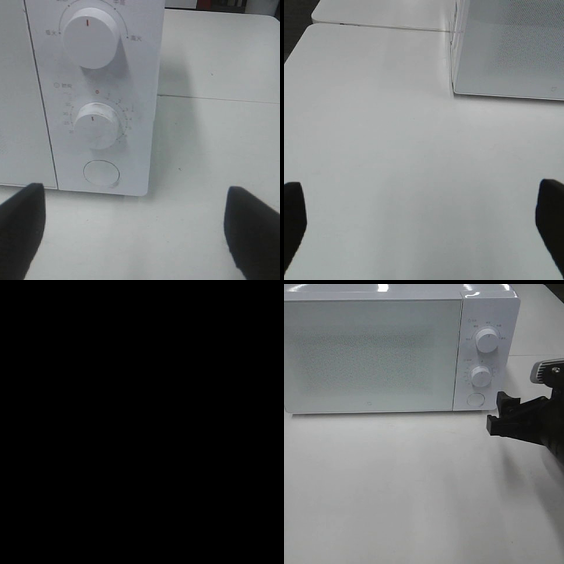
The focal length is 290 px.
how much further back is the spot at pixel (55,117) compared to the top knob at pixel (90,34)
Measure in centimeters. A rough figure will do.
6 centimetres.
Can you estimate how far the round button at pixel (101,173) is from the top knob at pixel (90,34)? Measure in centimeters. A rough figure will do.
14 centimetres.
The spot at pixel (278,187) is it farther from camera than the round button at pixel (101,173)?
Yes.
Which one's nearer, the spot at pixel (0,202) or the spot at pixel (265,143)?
The spot at pixel (0,202).
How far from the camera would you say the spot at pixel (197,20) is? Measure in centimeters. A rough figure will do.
88 centimetres.
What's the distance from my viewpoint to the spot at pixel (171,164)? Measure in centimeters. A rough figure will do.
37 centimetres.
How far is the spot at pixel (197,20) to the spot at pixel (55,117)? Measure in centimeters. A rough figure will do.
76 centimetres.
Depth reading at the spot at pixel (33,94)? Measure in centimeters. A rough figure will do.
24 centimetres.
